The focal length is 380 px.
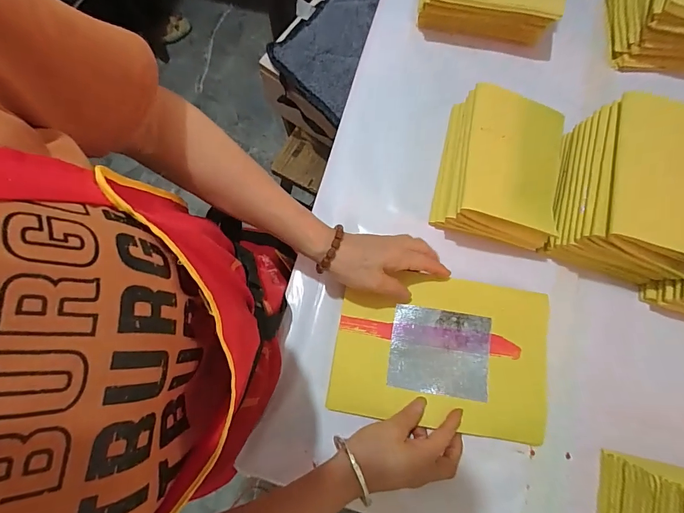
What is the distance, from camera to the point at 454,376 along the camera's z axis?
0.405m

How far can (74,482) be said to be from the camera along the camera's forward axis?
143mm

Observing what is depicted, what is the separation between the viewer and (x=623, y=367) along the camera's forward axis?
0.433m

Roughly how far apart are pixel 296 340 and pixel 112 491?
0.913 ft

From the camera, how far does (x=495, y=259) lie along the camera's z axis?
0.454 meters

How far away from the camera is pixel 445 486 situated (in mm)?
393

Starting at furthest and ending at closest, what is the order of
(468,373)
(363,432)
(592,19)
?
(592,19), (468,373), (363,432)

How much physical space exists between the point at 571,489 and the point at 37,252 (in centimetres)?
49.6

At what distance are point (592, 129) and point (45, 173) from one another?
0.495 metres

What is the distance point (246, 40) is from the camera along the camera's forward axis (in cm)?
162.1

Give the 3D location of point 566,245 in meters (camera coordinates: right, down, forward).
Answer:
(0.247, -0.012, 0.417)

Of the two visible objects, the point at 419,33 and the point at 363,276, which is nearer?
the point at 363,276

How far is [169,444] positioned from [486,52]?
574 mm

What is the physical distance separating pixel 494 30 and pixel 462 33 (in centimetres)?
4.1

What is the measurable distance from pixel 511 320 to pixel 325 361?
0.211 meters

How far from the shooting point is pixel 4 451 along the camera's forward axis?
5.04 inches

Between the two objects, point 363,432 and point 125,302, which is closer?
point 125,302

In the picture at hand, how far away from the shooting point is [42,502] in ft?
0.446

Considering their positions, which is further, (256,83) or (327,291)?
(256,83)

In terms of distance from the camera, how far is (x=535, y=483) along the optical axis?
394 millimetres

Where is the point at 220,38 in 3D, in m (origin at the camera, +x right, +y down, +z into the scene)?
(-0.519, -0.934, 1.617)

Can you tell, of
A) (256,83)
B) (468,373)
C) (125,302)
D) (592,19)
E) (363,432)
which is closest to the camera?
(125,302)

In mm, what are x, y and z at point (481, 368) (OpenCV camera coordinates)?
(151, 121, 409)
